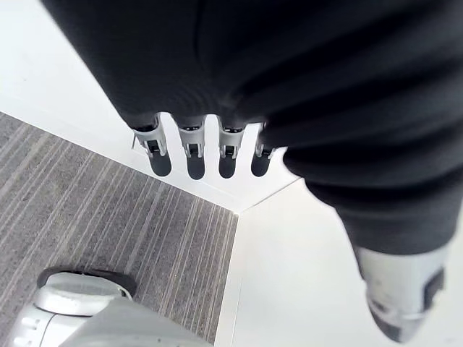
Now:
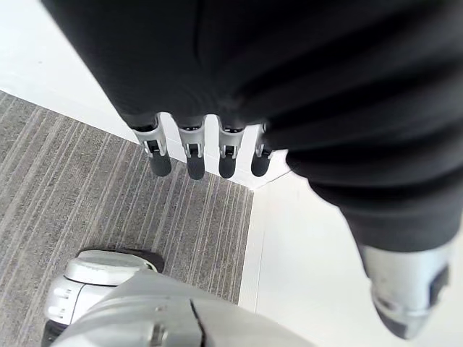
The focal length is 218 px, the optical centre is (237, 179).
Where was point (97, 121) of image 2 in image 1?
[81, 139]
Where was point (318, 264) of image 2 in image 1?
[295, 290]
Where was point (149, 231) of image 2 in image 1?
[123, 252]
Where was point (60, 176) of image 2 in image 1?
[36, 192]
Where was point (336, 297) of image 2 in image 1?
[311, 327]
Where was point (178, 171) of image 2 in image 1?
[161, 192]
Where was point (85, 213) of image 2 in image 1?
[56, 230]
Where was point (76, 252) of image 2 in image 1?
[41, 272]
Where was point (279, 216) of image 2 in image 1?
[260, 240]
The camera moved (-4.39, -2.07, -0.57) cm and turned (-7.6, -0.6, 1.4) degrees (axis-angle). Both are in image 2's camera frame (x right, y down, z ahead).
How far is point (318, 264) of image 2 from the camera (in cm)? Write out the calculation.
Same point in image 1: (295, 290)
Lens distortion: small
Corrected for the turn = (295, 290) rotated by (7.6, 0.6, -1.4) degrees = (296, 255)
Shift in x = 296 - 318 = -22 px
Pixels from centre = 296 - 237 = 59 px
Depth = (focal length · move right - pixels from centre · move ahead) / shift = (218 · (-4.39) - 59 · (-0.57)) / (-22) = (-957.02 - (-33.63)) / (-22) = -923.39 / (-22) = 42.0 cm
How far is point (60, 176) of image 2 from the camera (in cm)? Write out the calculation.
Same point in image 1: (36, 192)
Lens distortion: small
Corrected for the turn = (36, 192) rotated by (7.6, 0.6, -1.4) degrees = (40, 168)
Shift in x = 40 - 60 = -20 px
Pixels from centre = 40 - 237 = -197 px
Depth = (focal length · move right - pixels from centre · move ahead) / shift = (218 · (-4.39) - (-197) · (-0.57)) / (-20) = (-957.02 - 112.29) / (-20) = -1069.31 / (-20) = 53.5 cm
